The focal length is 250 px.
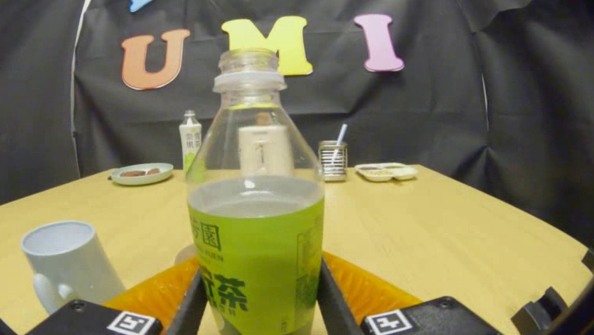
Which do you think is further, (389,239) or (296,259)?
(389,239)

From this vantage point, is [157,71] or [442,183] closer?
[442,183]

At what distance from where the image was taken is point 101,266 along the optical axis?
0.133 meters

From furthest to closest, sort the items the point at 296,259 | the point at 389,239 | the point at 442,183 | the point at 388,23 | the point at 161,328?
the point at 388,23, the point at 442,183, the point at 389,239, the point at 296,259, the point at 161,328

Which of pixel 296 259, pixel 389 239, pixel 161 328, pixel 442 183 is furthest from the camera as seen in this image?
pixel 442 183

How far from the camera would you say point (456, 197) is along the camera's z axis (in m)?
0.452

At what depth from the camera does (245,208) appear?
0.094 meters

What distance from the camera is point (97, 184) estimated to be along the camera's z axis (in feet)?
1.809

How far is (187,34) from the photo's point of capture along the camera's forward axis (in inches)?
31.01

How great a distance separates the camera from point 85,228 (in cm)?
15.1

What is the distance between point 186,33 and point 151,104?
35.7cm

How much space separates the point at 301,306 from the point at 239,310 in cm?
3.1

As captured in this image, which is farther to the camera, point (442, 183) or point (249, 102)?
point (442, 183)

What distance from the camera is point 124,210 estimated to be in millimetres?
399

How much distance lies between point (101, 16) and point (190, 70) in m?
0.736

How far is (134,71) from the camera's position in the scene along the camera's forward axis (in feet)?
2.631

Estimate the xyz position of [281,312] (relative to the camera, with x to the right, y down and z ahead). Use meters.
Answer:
(-0.005, 0.081, 0.103)

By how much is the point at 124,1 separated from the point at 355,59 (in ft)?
3.811

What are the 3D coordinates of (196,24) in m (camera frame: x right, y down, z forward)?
(-0.381, -0.654, 0.781)

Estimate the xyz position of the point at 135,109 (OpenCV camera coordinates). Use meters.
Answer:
(-0.638, -0.264, 0.824)

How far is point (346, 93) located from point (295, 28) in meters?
0.338

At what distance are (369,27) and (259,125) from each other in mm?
905

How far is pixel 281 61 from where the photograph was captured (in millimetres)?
809
